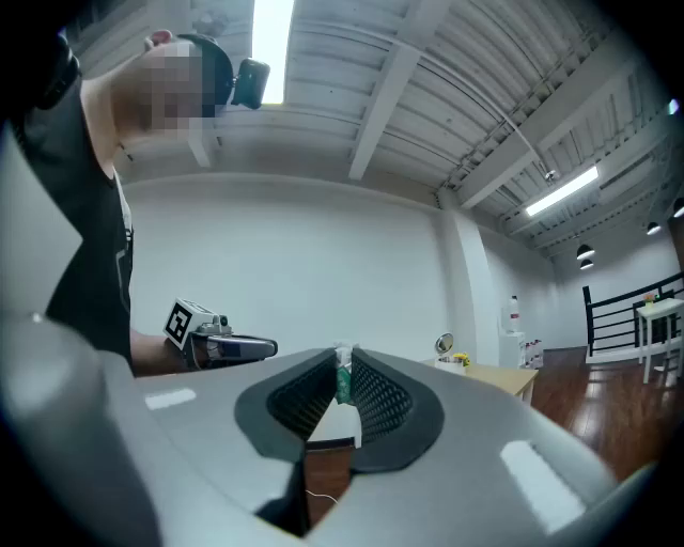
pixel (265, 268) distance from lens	1.4 m.
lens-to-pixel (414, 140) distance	1.4 m.
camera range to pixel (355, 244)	1.7 m.
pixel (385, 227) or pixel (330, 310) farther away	Pixel (385, 227).
